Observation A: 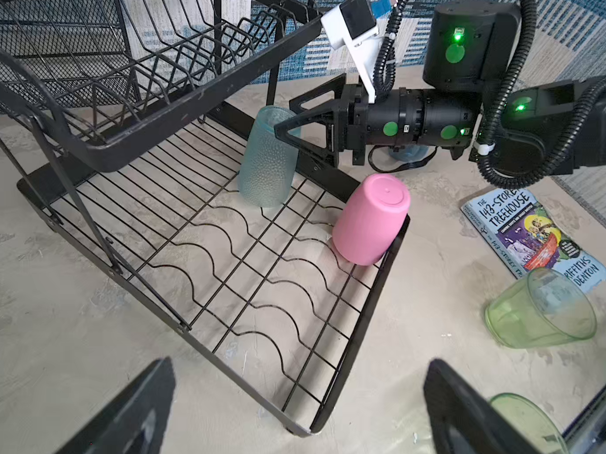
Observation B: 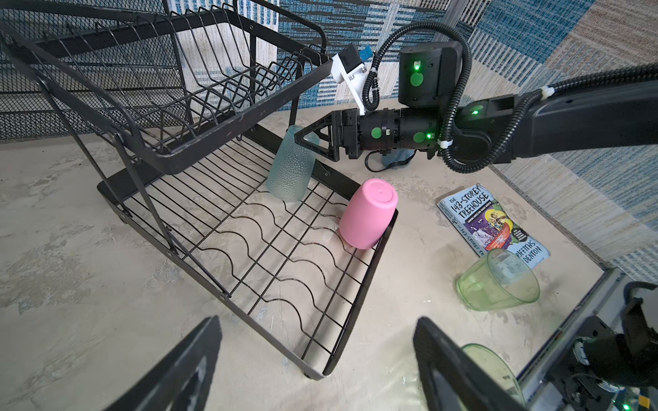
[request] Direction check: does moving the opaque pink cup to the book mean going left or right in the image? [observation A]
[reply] right
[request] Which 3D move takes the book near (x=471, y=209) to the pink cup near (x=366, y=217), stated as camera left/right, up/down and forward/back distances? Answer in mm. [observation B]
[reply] left: 275; down: 6; back: 164
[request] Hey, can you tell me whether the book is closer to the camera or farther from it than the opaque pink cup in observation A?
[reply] farther
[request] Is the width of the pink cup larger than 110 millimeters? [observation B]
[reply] no
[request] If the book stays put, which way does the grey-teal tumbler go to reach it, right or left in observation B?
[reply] right
